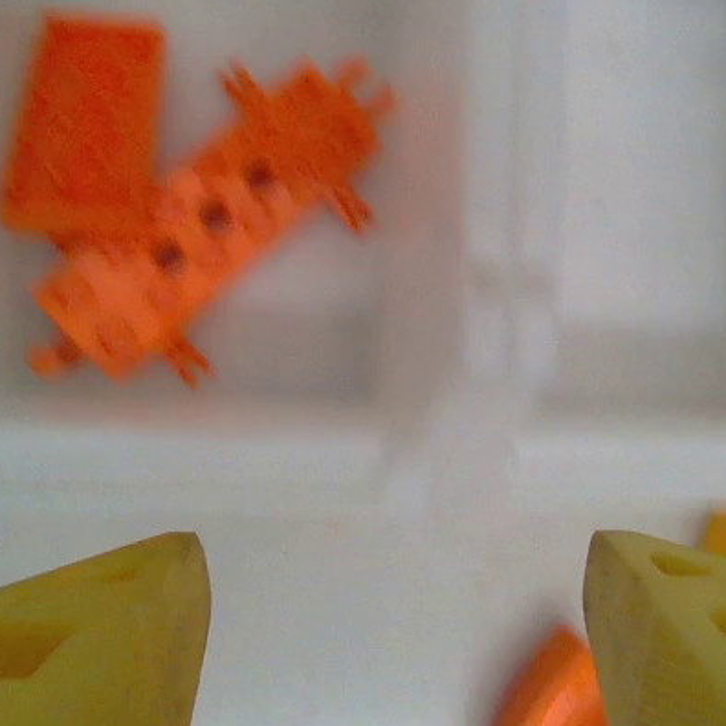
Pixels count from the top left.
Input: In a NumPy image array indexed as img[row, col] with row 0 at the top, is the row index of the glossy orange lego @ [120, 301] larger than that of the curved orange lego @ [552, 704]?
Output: no
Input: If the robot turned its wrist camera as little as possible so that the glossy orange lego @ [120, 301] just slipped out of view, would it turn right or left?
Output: right
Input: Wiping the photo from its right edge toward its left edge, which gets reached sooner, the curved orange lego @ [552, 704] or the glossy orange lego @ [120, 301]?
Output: the curved orange lego
